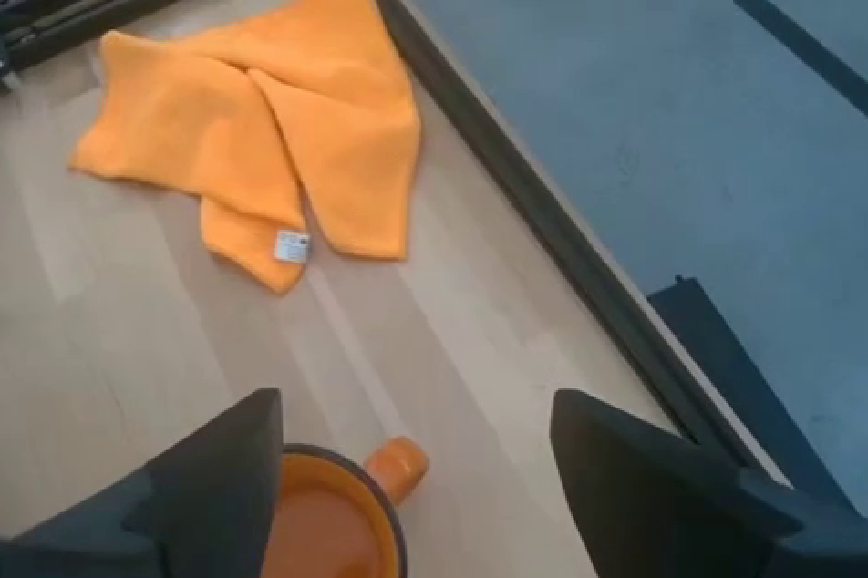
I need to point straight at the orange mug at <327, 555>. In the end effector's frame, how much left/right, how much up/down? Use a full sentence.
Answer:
The alignment correction needed for the orange mug at <327, 555> in the gripper's own frame is 2.6 centimeters to the left and 19.1 centimeters down.
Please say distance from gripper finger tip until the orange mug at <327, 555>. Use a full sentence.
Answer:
Right now, the orange mug at <327, 555> is 26.4 centimeters from the gripper tips.
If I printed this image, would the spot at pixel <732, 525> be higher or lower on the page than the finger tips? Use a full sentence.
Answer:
The spot at pixel <732, 525> is lower in the image.
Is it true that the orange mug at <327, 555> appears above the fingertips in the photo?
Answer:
No.
